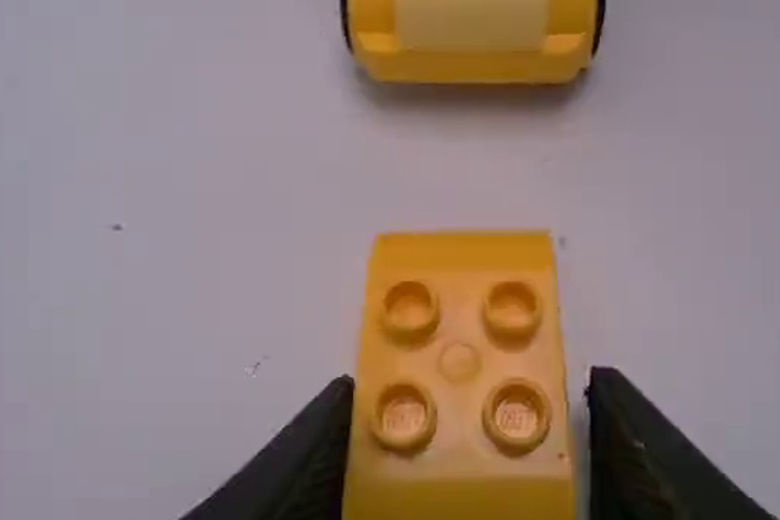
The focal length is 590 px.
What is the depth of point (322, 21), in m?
0.167
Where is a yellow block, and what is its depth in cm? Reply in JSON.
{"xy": [459, 456], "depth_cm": 8.1}
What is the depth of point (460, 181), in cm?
13.5
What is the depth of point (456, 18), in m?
0.123
